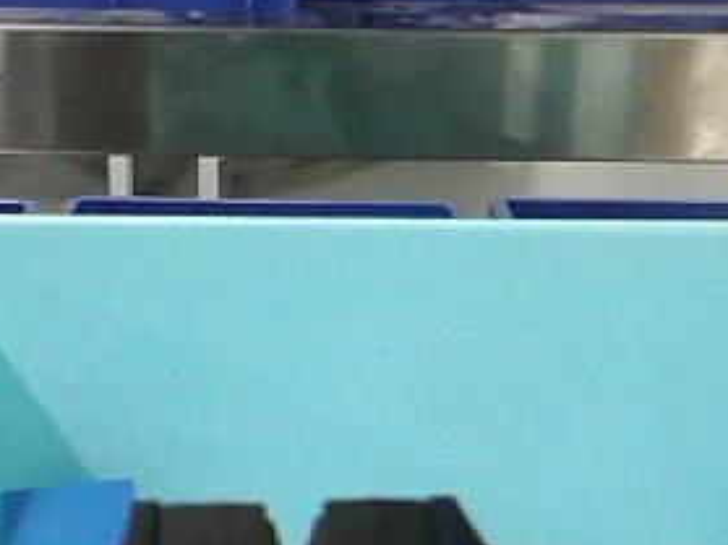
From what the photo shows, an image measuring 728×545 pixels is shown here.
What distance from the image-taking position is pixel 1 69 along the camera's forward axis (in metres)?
0.545

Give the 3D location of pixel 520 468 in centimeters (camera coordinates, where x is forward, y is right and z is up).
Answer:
(36.8, 4.4, -5.5)

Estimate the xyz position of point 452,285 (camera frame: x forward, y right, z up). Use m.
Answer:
(0.348, 0.024, -0.003)

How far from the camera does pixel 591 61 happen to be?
21.98 inches

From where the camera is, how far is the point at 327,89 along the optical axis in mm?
554

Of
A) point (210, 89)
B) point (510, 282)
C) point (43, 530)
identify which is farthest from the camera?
point (210, 89)

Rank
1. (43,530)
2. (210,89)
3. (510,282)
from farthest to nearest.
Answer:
(210,89) > (510,282) > (43,530)

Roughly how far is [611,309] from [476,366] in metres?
0.040

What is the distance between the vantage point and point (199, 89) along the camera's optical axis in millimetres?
551

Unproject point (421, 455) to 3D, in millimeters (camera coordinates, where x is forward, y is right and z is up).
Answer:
(366, 16, -51)

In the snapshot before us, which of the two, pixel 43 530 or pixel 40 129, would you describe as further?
pixel 40 129

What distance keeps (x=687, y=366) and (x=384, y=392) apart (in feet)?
0.271

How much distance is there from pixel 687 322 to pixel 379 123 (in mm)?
241

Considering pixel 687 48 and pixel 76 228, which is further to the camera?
pixel 687 48

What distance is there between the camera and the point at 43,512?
12.79 inches

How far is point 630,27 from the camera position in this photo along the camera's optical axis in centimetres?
57.6

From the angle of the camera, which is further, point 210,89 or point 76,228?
point 210,89

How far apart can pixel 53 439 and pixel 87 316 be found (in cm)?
3.8

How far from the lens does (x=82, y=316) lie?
0.345 m

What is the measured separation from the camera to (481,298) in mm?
350

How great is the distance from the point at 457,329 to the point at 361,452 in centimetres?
4.5

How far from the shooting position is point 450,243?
34.4 centimetres

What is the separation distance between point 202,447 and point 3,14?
0.959 ft
